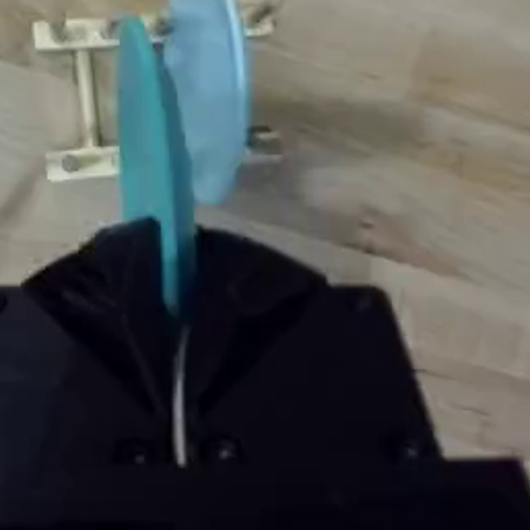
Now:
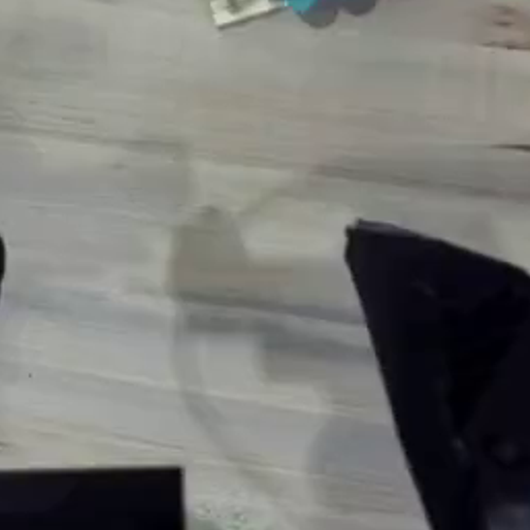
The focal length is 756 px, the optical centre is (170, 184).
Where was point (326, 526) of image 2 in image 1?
out of view
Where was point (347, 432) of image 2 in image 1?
out of view
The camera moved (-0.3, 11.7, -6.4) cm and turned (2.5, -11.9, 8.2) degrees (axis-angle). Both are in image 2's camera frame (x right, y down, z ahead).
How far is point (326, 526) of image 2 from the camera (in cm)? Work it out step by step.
Same point in image 1: out of view, so can't triangulate
Estimated depth: about 46.3 cm
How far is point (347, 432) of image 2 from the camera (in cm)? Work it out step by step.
Same point in image 1: out of view, so can't triangulate
Estimated depth: about 46.3 cm
